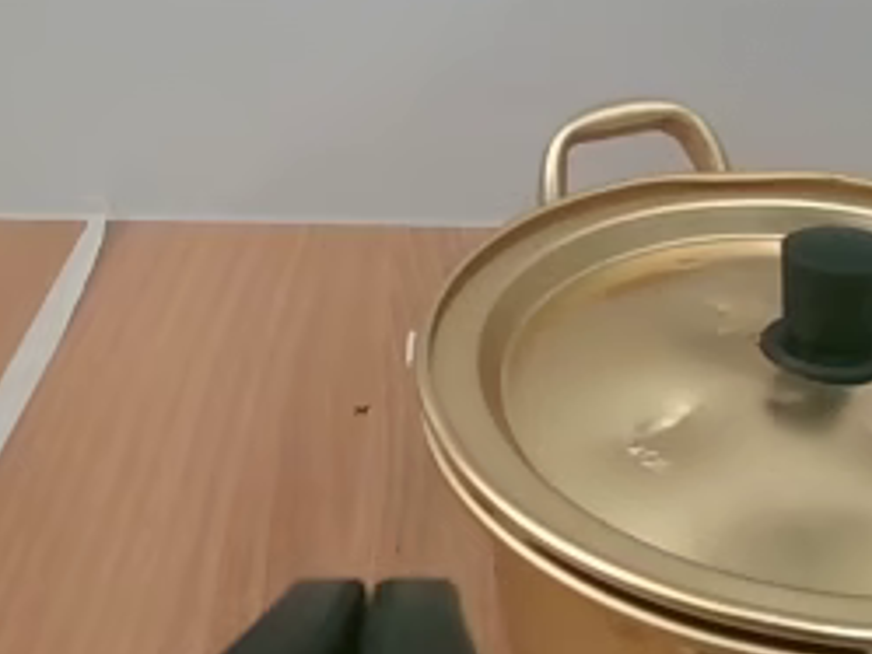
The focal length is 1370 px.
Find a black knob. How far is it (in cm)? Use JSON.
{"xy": [831, 309], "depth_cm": 27.3}
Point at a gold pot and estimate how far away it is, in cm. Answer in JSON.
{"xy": [849, 652], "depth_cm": 21.9}
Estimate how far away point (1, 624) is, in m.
0.323
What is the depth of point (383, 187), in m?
0.496
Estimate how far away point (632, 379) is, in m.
0.286
